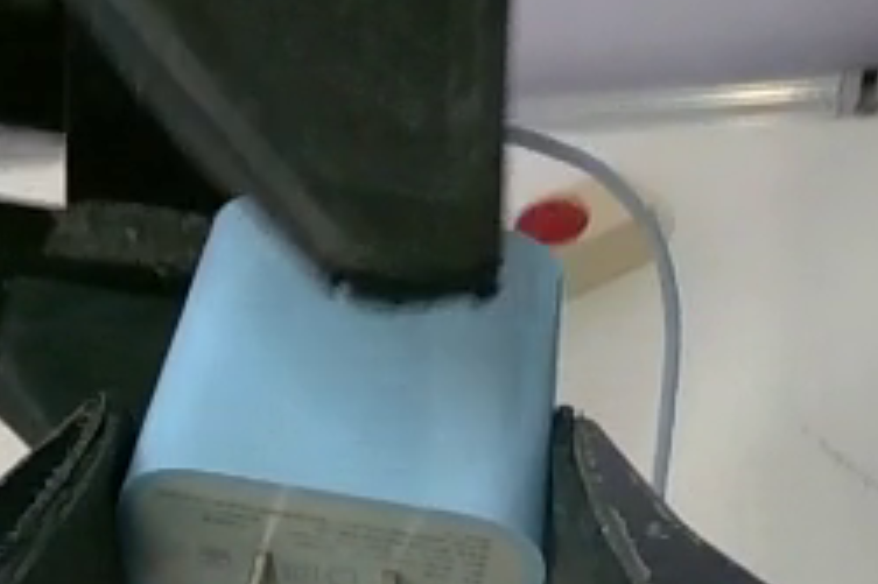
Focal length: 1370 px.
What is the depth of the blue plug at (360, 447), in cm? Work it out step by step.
Physical span ≈ 4.0 cm
Edges: (139, 433), (548, 459)
Apparent span = √((548 - 139)² + (459 - 433)²) = 410 px
Depth = focal length × physical span / apparent span = 1370 × 4.0 / 410 = 13.4 cm
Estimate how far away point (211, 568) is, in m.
0.134
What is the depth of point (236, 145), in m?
0.105
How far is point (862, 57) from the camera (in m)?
0.783
